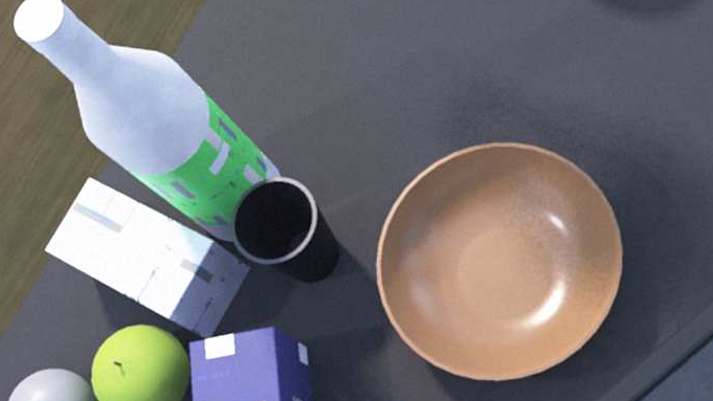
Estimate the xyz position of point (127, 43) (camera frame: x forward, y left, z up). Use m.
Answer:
(1.427, 0.301, 0.206)

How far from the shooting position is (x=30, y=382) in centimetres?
81.0

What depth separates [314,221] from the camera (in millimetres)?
760

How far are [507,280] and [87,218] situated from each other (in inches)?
12.69

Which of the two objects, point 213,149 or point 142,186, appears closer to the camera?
point 213,149

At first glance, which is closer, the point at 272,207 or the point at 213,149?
the point at 213,149

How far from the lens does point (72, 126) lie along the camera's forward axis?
55.09 inches

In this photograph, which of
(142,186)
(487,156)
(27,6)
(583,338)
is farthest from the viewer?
(142,186)

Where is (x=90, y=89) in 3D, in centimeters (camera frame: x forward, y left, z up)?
(66.3, 16.2, 6.8)

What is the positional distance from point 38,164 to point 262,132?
57.3 centimetres

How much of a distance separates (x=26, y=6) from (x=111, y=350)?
283 millimetres

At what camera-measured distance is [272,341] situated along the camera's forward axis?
75.4cm

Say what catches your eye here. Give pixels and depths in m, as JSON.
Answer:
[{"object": "bottle", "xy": [150, 116], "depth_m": 0.687}, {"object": "bowl", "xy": [499, 261], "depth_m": 0.799}]

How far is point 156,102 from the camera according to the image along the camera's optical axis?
68.7 centimetres

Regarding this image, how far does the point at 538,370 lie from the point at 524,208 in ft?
0.445

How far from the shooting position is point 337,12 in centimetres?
91.8

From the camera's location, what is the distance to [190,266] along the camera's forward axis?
791 millimetres

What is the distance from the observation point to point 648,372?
0.338 metres
